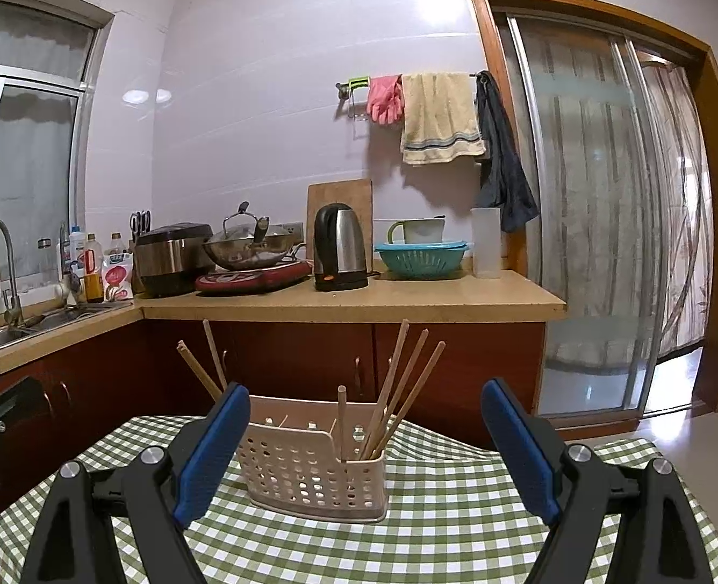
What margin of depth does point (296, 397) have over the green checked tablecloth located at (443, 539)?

Around 49.5 centimetres, I think.

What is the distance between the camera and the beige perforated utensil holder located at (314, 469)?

It's 32.9 centimetres away.

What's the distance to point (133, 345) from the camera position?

I'd say 82.7 centimetres.

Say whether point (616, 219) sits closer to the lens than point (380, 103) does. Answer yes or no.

No

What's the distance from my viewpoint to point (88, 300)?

The depth is 99.1 centimetres.

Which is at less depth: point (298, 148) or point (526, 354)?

I'd say point (526, 354).

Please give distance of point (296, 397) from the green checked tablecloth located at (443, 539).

55.8 centimetres or so.

